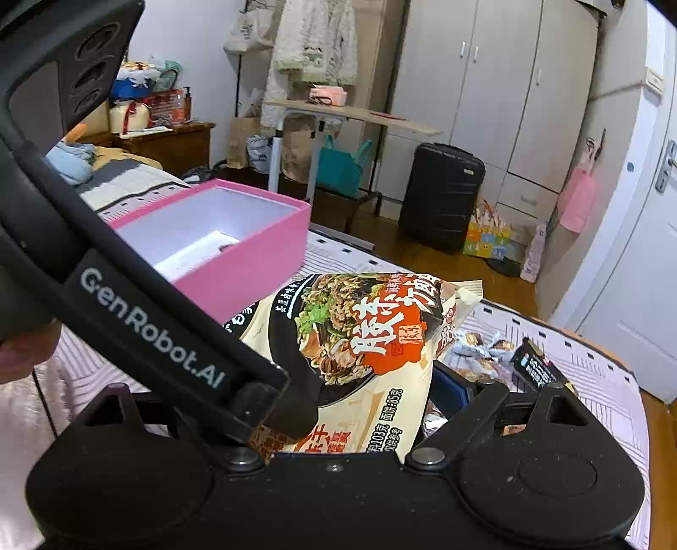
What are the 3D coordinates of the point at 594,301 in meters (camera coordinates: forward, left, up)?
(1.050, -1.101, -0.046)

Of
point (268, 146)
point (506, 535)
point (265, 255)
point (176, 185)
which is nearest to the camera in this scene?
point (506, 535)

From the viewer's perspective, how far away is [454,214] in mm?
1545

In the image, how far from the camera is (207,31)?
1.255m

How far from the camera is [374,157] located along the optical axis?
5.120ft

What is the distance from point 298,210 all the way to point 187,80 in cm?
155.5

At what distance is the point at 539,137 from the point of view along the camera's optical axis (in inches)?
52.81

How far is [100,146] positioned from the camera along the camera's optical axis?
3.287 ft

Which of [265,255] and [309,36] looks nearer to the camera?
[265,255]

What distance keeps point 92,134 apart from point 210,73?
0.857 metres

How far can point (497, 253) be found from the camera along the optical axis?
1682 mm

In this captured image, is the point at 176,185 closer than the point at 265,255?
No

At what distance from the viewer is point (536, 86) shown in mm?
1185

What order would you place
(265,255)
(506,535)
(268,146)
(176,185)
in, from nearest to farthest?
(506,535) → (265,255) → (176,185) → (268,146)

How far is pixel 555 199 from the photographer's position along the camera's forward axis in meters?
1.473

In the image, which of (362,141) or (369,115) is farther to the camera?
(362,141)

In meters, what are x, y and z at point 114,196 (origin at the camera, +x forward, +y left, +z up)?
(0.725, 0.624, 0.265)

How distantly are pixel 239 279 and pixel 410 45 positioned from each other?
1629 millimetres

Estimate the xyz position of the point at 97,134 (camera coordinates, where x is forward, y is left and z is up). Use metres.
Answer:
(0.972, 1.015, 0.669)

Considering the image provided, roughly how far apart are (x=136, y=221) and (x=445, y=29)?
5.547 ft

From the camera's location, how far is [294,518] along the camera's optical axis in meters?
0.041

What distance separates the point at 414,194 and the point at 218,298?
1.389 meters

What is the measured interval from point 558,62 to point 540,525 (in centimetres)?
194.5
